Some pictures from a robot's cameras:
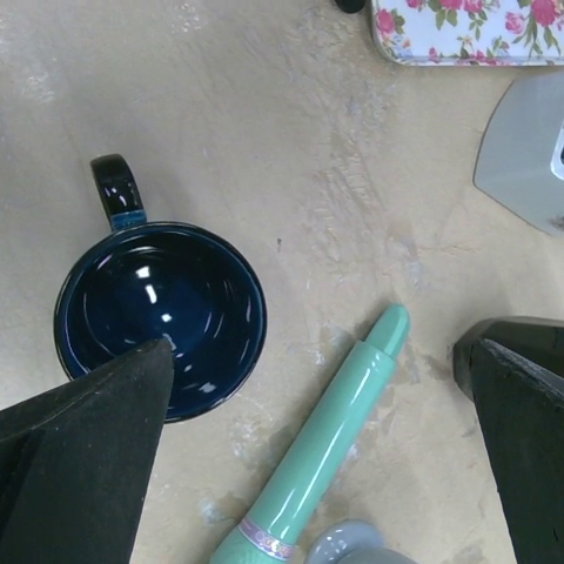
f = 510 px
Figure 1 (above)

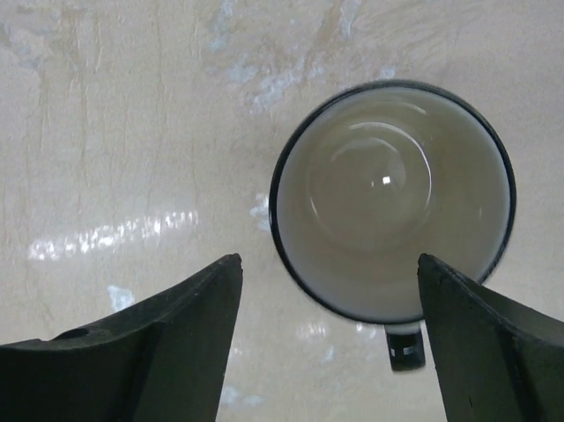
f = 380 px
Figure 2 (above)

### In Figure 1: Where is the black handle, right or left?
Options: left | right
left

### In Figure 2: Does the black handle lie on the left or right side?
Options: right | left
right

